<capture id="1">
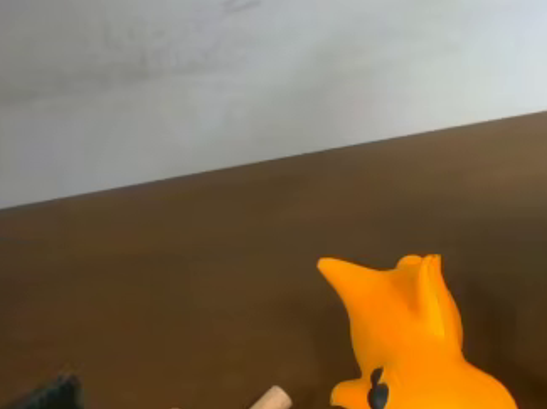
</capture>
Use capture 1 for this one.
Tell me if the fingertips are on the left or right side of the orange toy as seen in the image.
Left
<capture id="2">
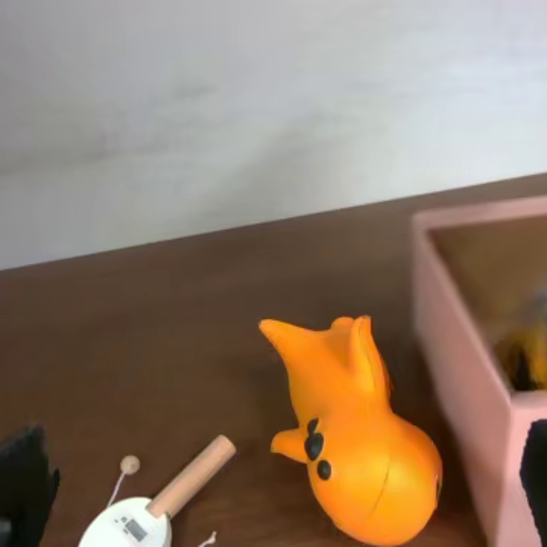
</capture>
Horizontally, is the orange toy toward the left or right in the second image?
Right
